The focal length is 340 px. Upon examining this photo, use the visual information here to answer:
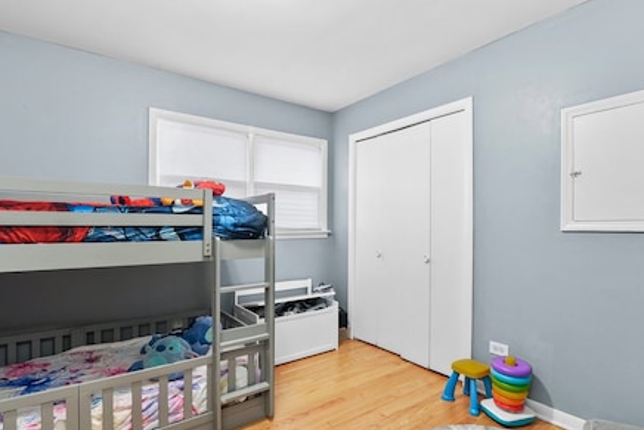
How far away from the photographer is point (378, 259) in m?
3.15

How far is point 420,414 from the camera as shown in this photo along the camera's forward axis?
80.3 inches

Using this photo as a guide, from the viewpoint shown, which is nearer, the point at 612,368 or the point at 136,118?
the point at 612,368

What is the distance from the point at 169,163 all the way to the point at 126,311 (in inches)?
46.8

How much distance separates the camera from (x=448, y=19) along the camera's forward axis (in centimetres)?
210

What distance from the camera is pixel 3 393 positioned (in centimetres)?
169

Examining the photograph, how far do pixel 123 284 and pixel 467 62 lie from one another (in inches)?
118

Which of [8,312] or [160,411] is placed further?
[8,312]

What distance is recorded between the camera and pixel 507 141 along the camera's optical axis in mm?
2263

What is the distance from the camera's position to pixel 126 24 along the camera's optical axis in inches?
83.2

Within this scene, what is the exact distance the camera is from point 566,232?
6.51 feet

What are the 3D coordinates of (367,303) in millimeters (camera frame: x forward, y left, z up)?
(3270, -438, -883)

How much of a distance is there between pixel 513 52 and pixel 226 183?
238 cm

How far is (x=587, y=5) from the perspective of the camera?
1.94 metres

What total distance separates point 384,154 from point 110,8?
7.30 feet

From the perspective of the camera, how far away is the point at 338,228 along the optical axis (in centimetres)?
358

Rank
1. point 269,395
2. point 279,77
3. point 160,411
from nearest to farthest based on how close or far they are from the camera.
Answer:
1. point 160,411
2. point 269,395
3. point 279,77

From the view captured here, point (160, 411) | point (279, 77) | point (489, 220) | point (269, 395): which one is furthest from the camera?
point (279, 77)

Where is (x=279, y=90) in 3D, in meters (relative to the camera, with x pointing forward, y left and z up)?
(3.12, 0.39, 1.12)

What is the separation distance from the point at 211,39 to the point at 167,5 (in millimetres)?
370

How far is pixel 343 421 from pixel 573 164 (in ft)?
6.61

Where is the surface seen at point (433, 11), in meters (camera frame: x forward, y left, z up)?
(2.01, -0.64, 1.17)

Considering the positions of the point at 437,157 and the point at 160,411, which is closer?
the point at 160,411
